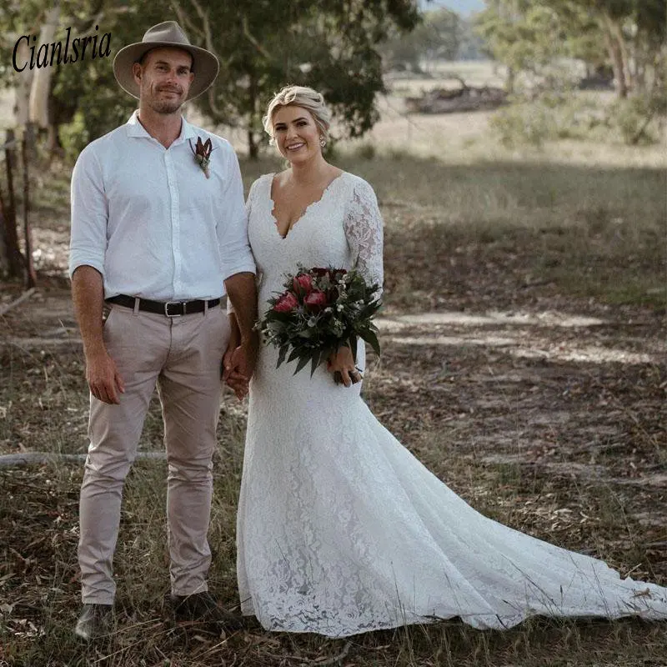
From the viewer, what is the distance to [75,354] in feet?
29.7

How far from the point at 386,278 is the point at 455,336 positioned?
2890 millimetres

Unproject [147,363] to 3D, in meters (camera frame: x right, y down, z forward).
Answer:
(-0.75, 0.12, 4.25)

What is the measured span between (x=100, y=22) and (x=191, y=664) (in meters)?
19.1

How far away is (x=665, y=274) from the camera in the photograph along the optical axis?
40.4 ft

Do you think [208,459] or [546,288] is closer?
[208,459]

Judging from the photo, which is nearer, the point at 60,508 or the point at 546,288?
the point at 60,508

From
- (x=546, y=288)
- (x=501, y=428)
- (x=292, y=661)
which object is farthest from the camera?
(x=546, y=288)

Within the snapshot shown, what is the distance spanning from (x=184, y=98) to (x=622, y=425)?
14.0ft

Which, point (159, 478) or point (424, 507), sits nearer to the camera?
point (424, 507)

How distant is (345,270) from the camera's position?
173 inches

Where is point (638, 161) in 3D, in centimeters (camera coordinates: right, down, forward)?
(694, -392, 2405)

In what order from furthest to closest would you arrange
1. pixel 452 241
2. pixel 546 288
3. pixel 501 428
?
pixel 452 241 → pixel 546 288 → pixel 501 428

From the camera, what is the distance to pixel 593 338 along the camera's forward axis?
9.98 metres

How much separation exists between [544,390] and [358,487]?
166 inches

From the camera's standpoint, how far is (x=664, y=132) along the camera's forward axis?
30062 millimetres

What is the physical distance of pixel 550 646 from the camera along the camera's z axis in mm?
4273

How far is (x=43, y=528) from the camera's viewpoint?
18.0ft

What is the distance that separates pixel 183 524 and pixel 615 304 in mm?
7718

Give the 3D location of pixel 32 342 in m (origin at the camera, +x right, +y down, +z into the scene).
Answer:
(-2.70, 0.08, 9.48)

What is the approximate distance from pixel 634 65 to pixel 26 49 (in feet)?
96.4

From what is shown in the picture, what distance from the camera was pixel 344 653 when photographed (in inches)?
167

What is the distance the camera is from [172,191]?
13.9 feet
